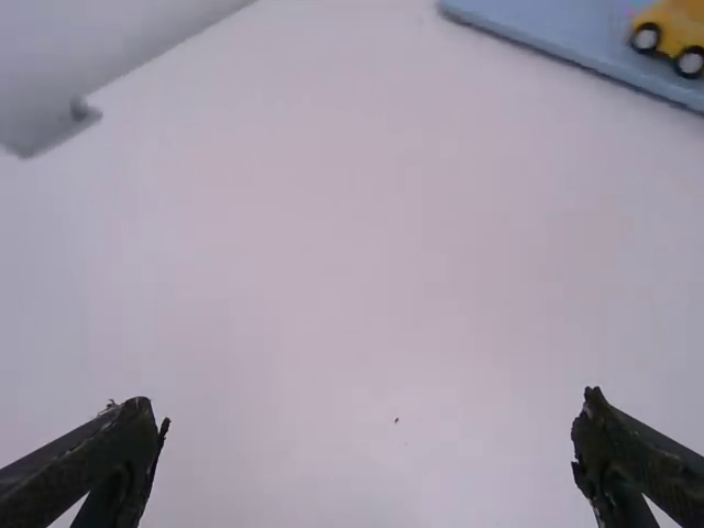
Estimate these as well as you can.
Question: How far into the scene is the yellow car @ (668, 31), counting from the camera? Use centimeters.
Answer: 40.7

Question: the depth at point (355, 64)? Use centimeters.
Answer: 38.9

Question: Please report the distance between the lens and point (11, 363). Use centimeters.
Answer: 22.1

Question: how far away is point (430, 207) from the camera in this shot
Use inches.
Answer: 11.8

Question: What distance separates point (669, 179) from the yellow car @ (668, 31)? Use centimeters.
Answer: 18.1

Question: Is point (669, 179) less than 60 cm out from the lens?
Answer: yes

